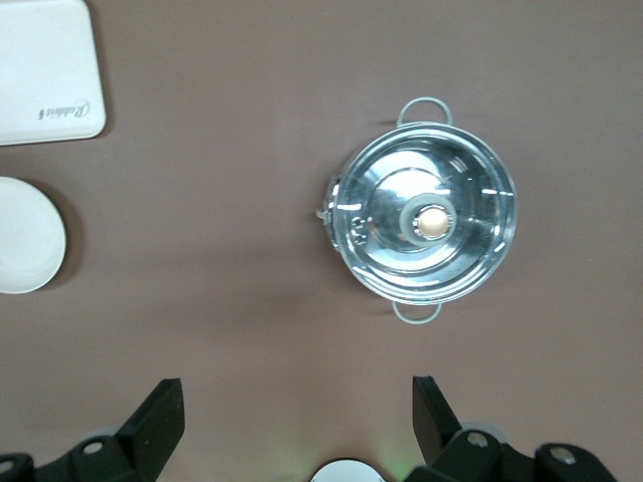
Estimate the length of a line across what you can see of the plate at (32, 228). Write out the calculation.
Physical size ≈ 17.5 cm
Edges: (33, 186), (33, 290)
Size in pixels = 290 - 186 = 104 px
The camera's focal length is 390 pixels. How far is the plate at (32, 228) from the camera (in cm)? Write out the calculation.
Distance = focal length * physical size / size in pixels = 390 * 17.5 / 104 = 65.6 cm
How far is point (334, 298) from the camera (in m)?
0.67
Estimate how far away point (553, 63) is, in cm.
59.6
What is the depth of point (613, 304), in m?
0.65
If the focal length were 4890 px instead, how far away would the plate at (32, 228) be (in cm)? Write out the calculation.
Distance = focal length * physical size / size in pixels = 4890 * 17.5 / 104 = 822.8 cm
